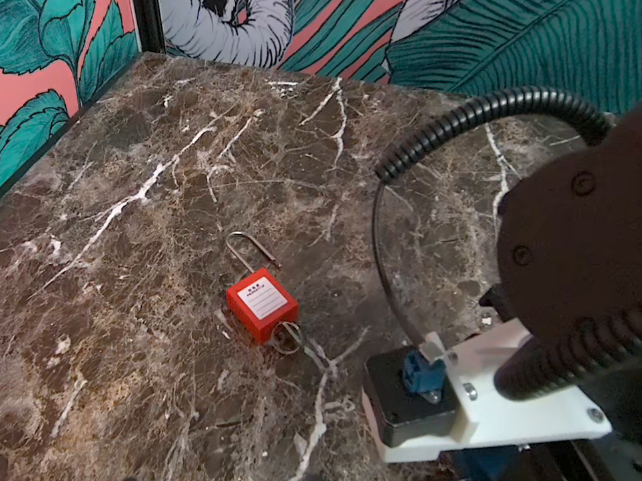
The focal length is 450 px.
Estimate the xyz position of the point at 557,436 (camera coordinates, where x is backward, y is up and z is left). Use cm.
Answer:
(-21.4, -7.6, -9.4)

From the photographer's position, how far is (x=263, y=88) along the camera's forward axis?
1.946 feet

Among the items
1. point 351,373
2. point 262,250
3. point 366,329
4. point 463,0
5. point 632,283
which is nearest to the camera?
point 632,283

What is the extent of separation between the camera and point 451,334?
37.1 cm

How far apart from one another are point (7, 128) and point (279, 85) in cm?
34.3

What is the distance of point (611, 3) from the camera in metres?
0.586

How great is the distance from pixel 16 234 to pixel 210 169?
208 mm

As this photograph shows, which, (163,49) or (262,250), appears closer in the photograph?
(262,250)

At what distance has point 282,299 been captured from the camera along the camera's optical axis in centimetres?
34.9

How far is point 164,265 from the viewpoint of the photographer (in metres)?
0.384

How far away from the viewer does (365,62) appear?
0.682 m

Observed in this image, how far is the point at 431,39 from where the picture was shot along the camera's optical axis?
0.644 metres

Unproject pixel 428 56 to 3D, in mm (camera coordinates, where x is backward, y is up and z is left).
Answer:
(-661, 234, -136)

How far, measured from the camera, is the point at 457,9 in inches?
24.22

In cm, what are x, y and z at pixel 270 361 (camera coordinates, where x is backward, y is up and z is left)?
(-33.6, -8.5, 4.0)

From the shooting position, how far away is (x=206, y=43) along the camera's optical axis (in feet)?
2.298

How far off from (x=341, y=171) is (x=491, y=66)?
292 mm

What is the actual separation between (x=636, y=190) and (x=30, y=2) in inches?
22.96

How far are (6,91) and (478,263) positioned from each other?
0.520 meters

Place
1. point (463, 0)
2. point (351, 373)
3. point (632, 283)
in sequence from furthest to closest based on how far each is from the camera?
point (463, 0) > point (351, 373) > point (632, 283)

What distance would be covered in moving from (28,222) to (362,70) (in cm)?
49.9

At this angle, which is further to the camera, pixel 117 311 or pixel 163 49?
pixel 163 49

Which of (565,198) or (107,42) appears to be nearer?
(565,198)
